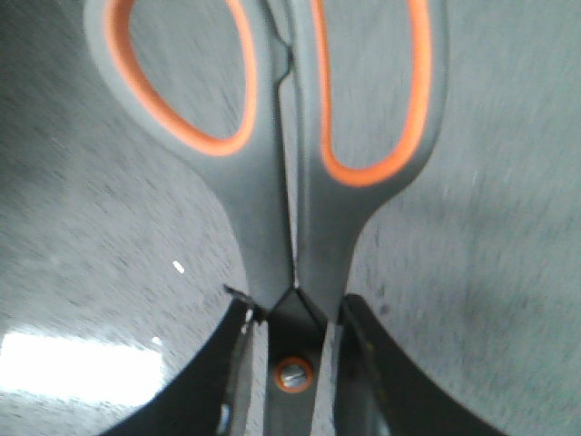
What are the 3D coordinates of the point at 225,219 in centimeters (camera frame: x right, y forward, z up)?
(-4.8, 30.9, -0.8)

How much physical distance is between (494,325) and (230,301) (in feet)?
0.614

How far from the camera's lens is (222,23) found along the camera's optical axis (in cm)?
33.9

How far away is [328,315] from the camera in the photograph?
10.4 cm

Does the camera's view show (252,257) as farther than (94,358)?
No

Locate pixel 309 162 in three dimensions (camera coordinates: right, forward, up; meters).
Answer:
(0.003, 0.087, 0.009)

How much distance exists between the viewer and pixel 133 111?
3.15 inches

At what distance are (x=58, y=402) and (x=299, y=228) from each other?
10.18 inches

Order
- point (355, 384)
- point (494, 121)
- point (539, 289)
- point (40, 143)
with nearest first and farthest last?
point (355, 384), point (40, 143), point (539, 289), point (494, 121)

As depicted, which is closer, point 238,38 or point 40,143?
point 40,143

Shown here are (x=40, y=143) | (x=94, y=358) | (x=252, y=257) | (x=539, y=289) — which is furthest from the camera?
(x=539, y=289)

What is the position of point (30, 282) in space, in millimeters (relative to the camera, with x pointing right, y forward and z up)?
(-168, 287, -47)

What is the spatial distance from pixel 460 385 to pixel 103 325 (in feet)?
0.794

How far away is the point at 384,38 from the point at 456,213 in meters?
0.147

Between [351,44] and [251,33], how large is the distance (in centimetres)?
29.1

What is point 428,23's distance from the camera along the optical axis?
8.4 cm

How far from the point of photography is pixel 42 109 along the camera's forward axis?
0.309 metres

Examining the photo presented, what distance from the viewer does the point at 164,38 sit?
1.085 feet

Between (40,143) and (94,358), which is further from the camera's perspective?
(40,143)

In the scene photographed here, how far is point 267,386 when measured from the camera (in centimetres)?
11.6

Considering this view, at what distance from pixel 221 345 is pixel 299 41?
60 mm

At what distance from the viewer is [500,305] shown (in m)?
0.321

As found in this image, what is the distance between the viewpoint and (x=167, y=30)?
0.332 m
